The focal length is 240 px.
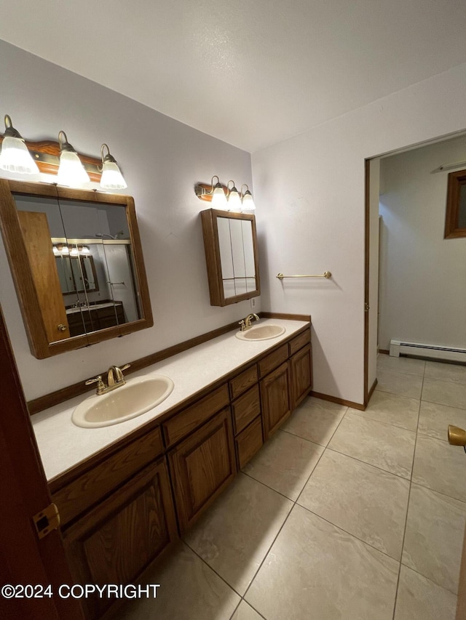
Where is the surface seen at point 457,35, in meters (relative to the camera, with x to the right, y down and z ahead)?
(1.11, -1.35, 1.18)

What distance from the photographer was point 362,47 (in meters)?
1.21

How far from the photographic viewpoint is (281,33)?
1.11 metres

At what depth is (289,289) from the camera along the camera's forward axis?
231 cm

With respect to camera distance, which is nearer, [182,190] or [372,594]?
[372,594]

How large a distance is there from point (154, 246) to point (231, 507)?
166cm

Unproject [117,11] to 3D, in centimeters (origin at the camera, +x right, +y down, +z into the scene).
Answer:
(-46, -119, 95)

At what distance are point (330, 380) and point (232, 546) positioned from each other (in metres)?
1.50

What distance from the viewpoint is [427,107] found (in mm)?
1498

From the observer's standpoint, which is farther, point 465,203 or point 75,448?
point 465,203

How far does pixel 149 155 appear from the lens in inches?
59.5

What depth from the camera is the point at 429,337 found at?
2.90 m

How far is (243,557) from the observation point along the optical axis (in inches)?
45.6

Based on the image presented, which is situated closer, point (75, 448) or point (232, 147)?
point (75, 448)

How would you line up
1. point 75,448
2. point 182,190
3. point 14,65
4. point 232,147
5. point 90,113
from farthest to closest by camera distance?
point 232,147, point 182,190, point 90,113, point 14,65, point 75,448

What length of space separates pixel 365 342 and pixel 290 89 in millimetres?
1887

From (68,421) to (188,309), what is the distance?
0.97 meters

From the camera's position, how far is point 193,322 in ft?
6.01

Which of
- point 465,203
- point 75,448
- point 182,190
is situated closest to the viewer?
point 75,448

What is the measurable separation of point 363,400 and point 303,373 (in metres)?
0.56

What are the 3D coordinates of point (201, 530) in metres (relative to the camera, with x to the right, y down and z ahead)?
(-0.17, 1.20, 1.30)

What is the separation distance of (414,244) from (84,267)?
334 centimetres

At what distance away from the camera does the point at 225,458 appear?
140 centimetres
